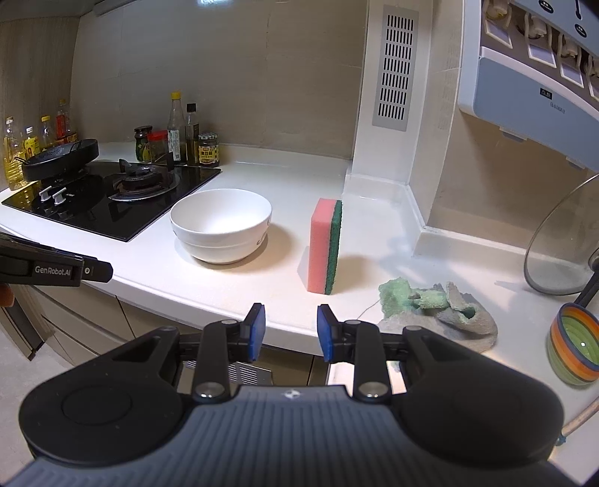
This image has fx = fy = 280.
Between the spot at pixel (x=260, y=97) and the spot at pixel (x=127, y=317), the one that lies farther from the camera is the spot at pixel (x=260, y=97).
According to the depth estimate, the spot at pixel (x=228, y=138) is 0.81 metres from the camera.
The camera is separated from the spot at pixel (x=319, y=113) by 0.72 metres.
